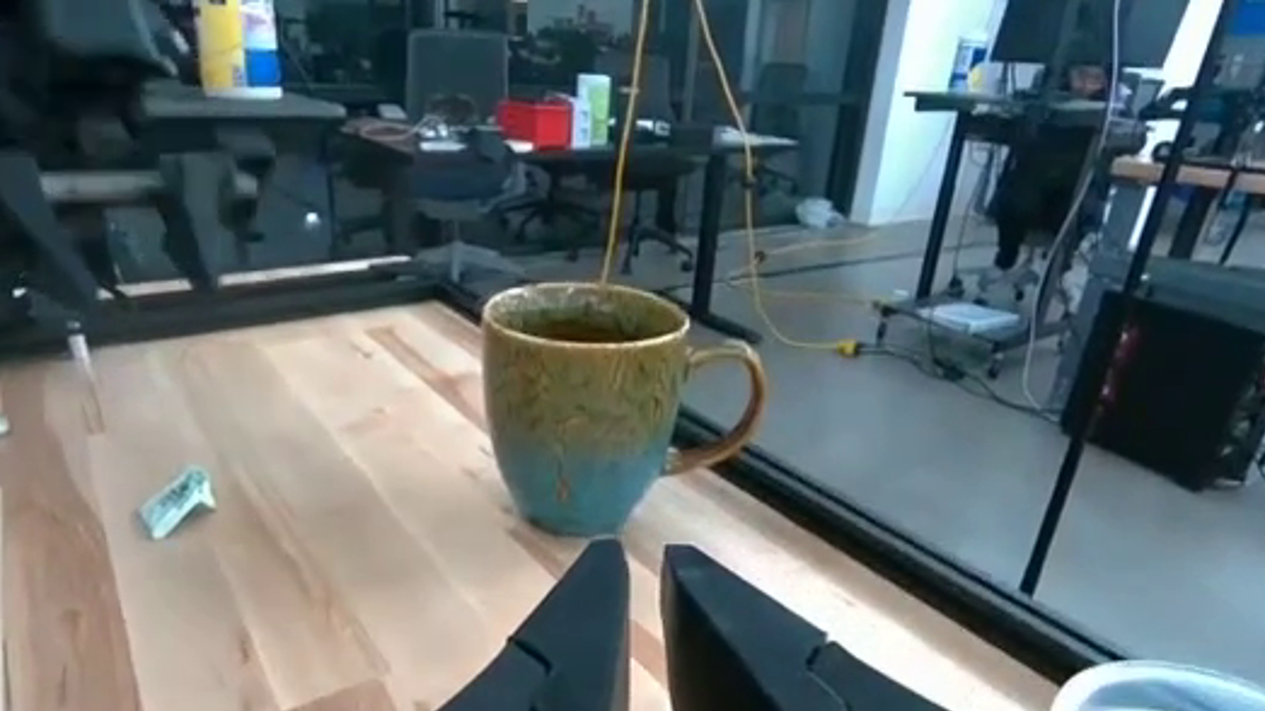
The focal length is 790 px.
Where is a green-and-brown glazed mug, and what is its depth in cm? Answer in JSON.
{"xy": [596, 361], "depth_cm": 35.0}
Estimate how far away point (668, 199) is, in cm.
390.2
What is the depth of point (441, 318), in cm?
73.6
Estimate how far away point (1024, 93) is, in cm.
303.2
